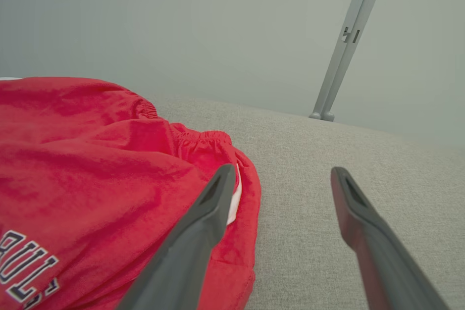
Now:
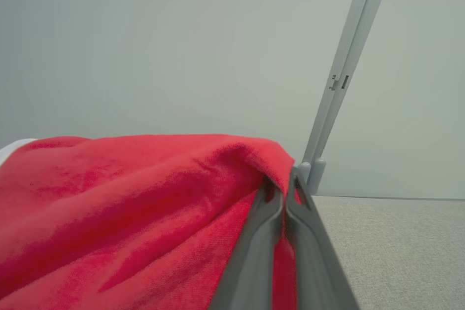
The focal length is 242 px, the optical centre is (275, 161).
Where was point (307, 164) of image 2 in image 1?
[318, 114]
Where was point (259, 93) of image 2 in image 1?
[280, 40]
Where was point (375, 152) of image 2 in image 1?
[380, 110]
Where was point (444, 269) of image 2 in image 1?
[427, 165]
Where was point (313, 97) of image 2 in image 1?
[327, 48]
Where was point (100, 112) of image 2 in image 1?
[145, 45]
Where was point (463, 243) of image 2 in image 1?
[447, 158]
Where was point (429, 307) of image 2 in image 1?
[410, 177]
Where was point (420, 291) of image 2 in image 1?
[404, 169]
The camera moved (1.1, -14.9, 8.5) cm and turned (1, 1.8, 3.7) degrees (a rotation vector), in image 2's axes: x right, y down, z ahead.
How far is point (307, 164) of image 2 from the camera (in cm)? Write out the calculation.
In image 1: (318, 114)
Lens distortion: small
With the camera's turn undone = (318, 114) rotated by (-1, -1.8, -3.7) degrees = (307, 116)
Parallax in y = 116 - 164 = -48 px
Pixels from centre = 116 - 161 = -45 px
Depth = (focal length * move down - pixels from centre * move ahead) / parallax = (242 * (-14.9) - (-45) * 8.5) / (-48) = (-3605.8 - (-382.5)) / (-48) = -3223.3 / (-48) = 67.2 cm
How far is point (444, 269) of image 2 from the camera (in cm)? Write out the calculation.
In image 1: (427, 165)
Lens distortion: too large to triangulate
Estimated depth ≈ 32.0 cm
